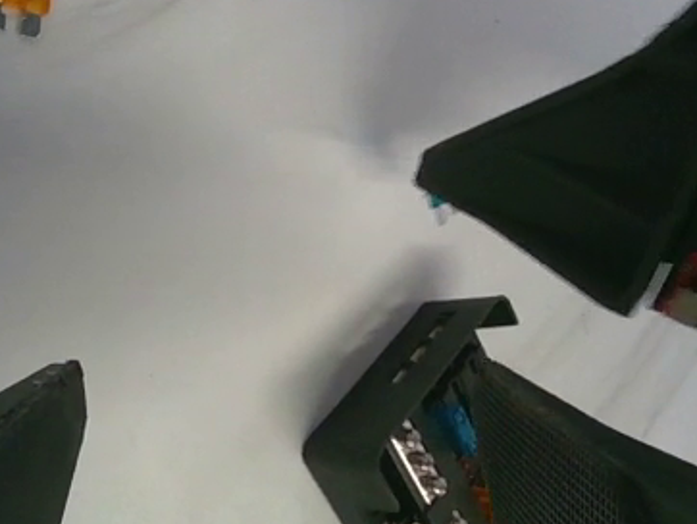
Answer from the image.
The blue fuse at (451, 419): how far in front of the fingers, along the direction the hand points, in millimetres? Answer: The blue fuse at (451, 419) is 41 millimetres ahead.
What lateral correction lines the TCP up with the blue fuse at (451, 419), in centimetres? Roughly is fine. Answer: Best guess: 6 centimetres right.
